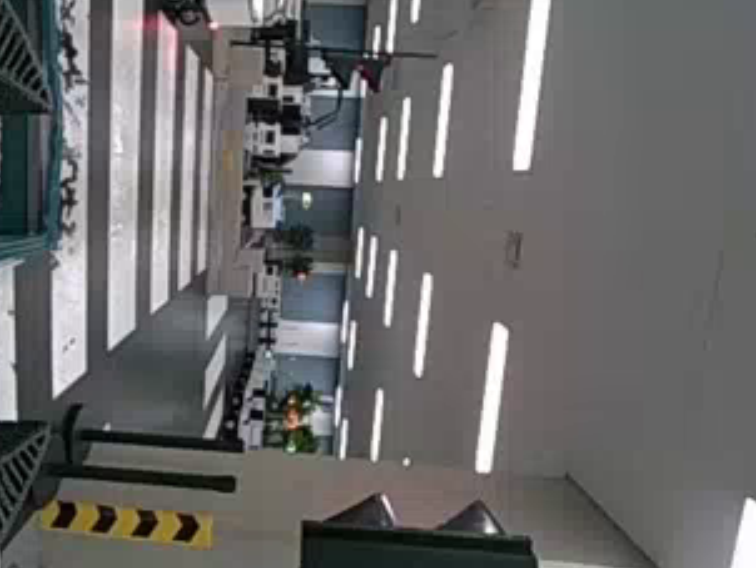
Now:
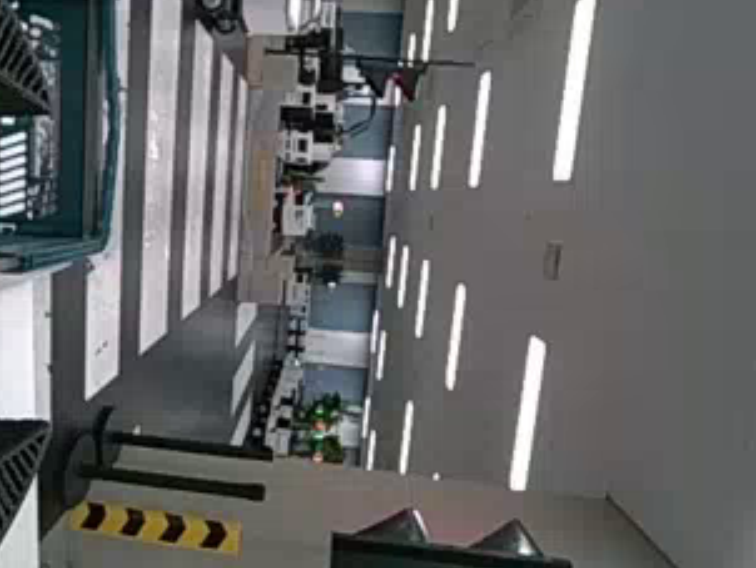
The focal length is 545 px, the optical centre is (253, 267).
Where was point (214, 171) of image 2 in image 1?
[180, 164]
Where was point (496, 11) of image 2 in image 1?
[458, 3]
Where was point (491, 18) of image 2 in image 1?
[453, 11]
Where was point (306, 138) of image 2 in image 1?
[274, 130]
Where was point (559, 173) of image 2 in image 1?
[519, 163]
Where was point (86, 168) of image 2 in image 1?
[29, 164]
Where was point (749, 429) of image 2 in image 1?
[694, 405]
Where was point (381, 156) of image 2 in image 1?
[349, 147]
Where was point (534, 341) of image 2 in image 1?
[497, 328]
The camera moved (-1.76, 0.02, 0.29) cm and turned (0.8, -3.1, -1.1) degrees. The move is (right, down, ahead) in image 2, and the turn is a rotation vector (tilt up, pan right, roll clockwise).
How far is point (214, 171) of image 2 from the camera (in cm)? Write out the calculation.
In image 1: (180, 164)
Lens distortion: small
With the camera's turn undone = (180, 164) rotated by (-0.8, 3.1, 1.1) degrees = (212, 171)
Disparity in x = 212 - 214 = -2 px, too small to triangulate
Depth ≈ 487.0 cm
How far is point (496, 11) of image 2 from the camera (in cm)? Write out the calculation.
In image 1: (458, 3)
Lens distortion: small
With the camera's turn undone = (458, 3) rotated by (-0.8, 3.1, 1.1) degrees = (496, 11)
Disparity in x = 496 - 496 = 0 px, too small to triangulate
Depth ≈ 578.9 cm
